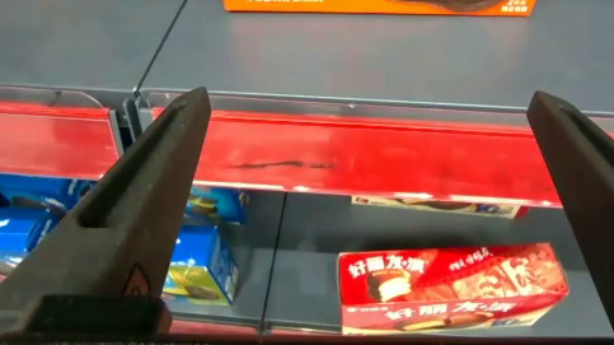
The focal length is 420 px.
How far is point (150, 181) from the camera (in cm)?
8.4
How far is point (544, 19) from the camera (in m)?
0.234
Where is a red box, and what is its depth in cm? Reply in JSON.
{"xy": [454, 284], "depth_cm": 43.6}
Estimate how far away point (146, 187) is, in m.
0.083
